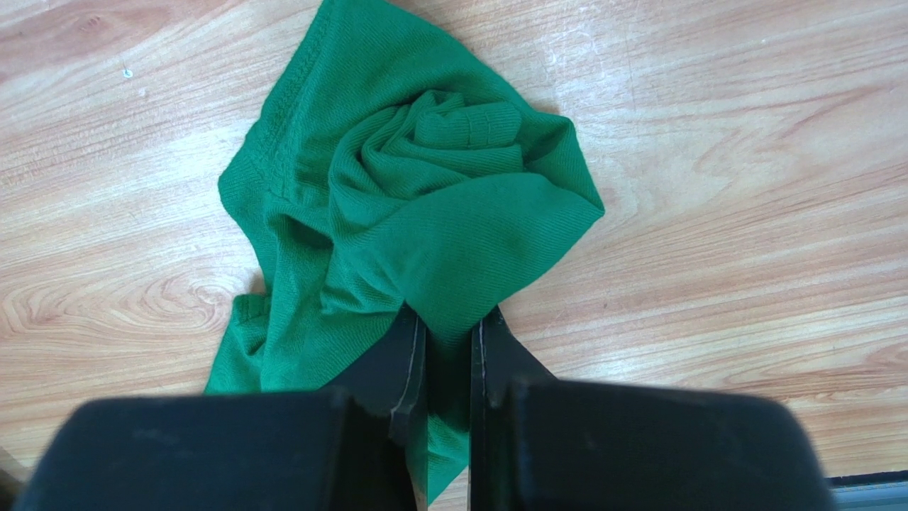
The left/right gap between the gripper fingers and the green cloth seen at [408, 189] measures 1.1 centimeters left.
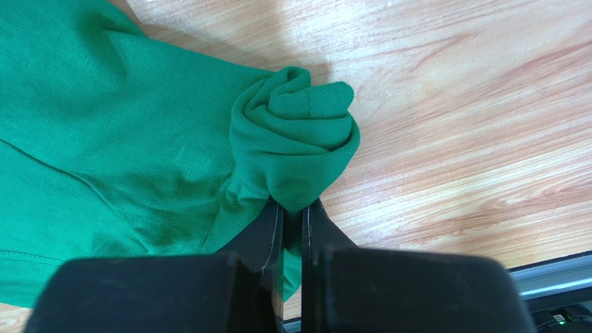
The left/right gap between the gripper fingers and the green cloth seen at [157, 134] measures 6.4 centimeters left.
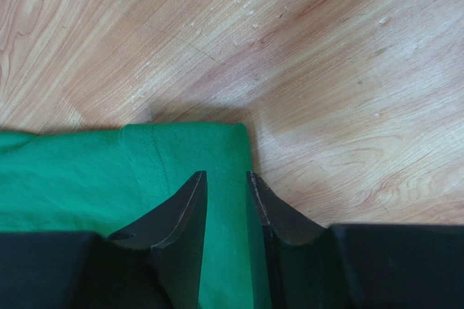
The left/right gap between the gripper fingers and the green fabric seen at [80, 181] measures 11.8 centimeters left.
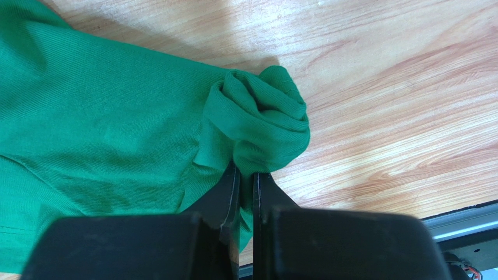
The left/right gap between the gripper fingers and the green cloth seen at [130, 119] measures 6.3 centimeters left.
